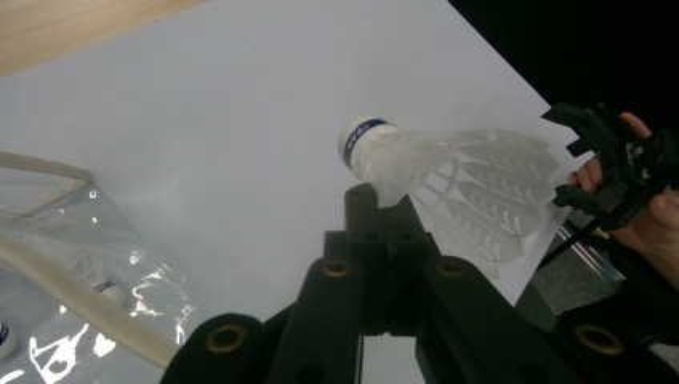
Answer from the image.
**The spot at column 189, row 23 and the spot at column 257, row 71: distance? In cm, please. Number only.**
8.8

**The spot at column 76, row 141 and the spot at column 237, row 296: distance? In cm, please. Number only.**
19.7

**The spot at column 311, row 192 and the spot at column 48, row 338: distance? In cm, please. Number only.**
23.8

